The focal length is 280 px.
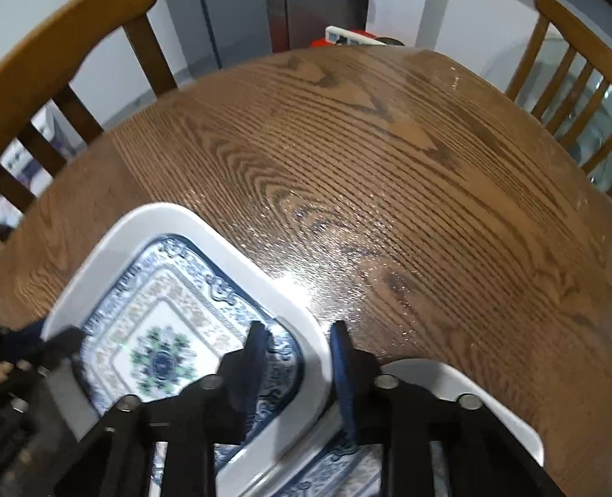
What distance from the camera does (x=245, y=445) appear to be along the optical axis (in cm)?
11.5

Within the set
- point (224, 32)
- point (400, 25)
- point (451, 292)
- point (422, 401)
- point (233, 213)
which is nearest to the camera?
point (422, 401)

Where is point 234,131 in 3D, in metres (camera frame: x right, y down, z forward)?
(-0.053, -0.088, 0.194)

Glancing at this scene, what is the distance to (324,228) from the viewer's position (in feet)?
0.535

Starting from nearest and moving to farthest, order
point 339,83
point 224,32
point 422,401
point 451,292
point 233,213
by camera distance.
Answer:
point 422,401 < point 451,292 < point 233,213 < point 339,83 < point 224,32

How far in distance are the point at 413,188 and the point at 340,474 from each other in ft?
0.572

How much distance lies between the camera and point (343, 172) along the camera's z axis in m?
0.178

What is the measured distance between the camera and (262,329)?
12.1 cm

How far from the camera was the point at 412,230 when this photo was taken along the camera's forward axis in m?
0.162

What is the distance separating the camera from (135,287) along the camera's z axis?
0.483ft

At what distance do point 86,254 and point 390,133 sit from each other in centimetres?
24.1

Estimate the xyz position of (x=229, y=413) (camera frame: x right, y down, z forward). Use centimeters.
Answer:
(-2.2, 4.8, 7.0)

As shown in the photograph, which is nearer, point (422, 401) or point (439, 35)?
point (422, 401)

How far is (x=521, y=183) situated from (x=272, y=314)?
215 mm

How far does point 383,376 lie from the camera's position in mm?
82

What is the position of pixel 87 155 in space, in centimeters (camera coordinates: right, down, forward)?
(-20.5, -9.0, 19.8)

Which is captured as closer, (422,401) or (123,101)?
(422,401)

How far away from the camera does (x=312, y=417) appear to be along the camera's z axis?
11.8 cm

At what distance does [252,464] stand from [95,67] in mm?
1659

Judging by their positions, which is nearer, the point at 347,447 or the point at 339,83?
the point at 347,447

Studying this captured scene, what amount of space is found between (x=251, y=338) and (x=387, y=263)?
0.284ft

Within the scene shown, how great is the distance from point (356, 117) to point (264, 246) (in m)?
0.124

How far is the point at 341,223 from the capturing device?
0.164m
